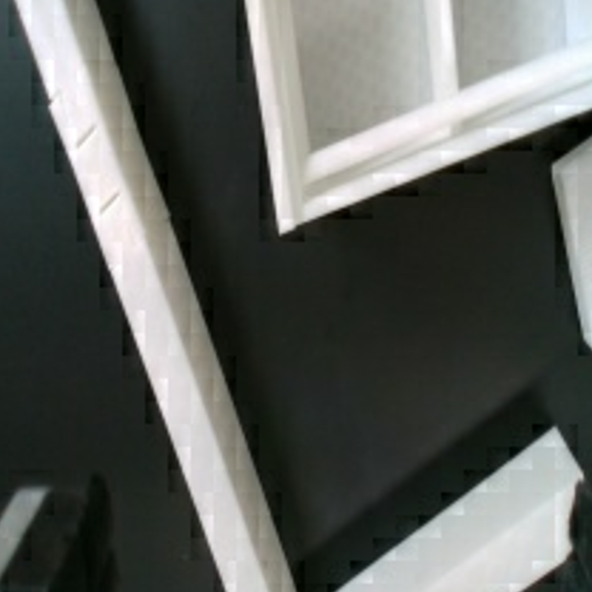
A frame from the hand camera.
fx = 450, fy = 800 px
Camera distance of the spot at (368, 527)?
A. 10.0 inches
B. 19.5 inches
A.
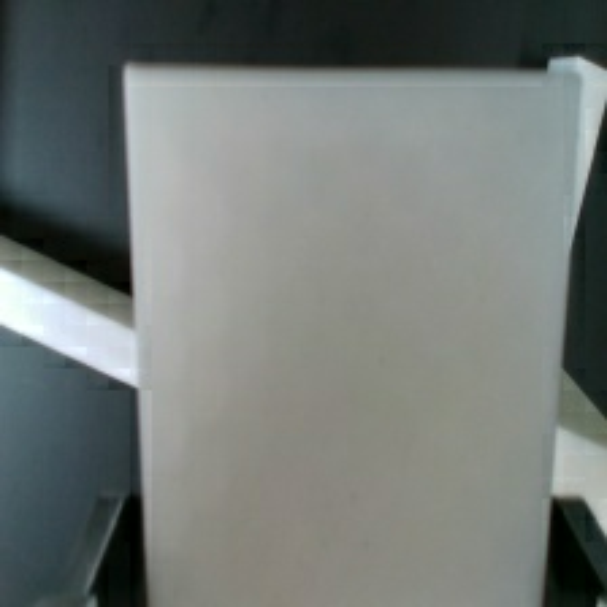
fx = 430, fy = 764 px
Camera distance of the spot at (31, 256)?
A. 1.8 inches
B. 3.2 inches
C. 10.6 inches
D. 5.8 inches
C.
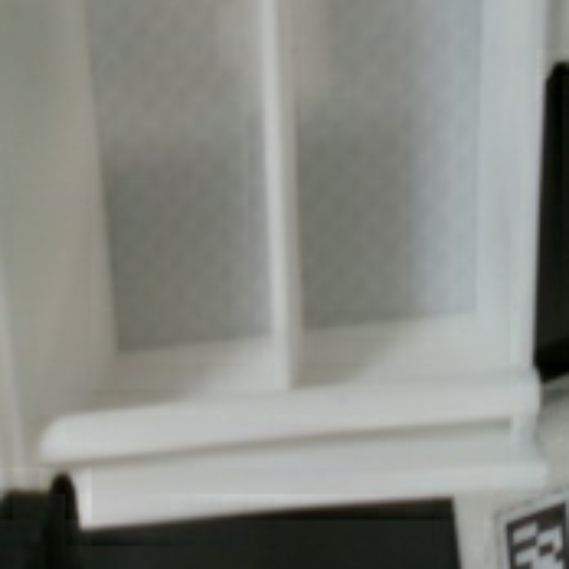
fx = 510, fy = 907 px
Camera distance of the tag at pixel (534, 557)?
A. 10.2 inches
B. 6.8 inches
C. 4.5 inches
B.
